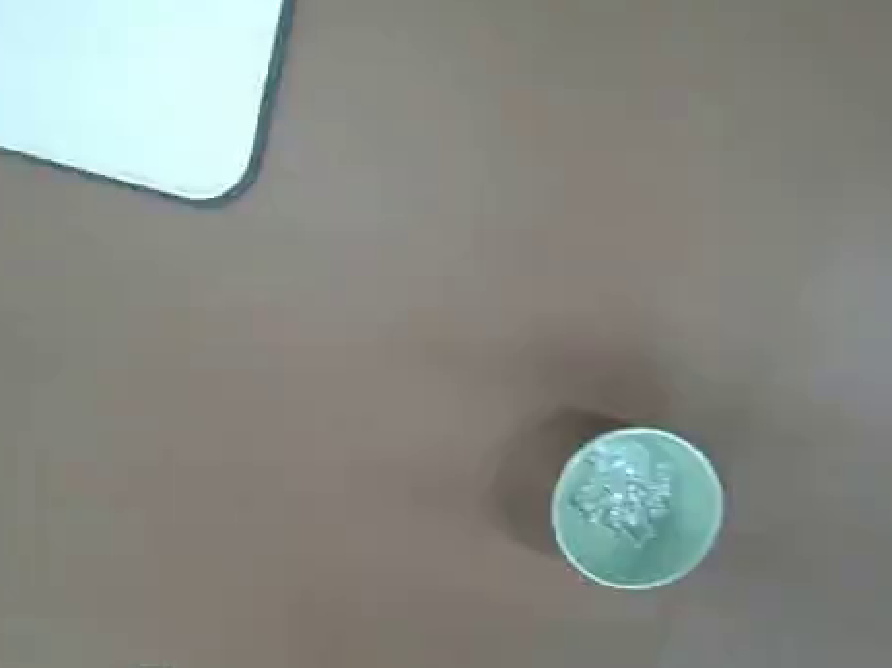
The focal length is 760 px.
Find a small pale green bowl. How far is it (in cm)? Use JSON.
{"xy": [605, 556], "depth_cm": 57.1}
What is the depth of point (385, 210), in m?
0.547
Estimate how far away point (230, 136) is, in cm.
53.2
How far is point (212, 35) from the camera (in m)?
0.517
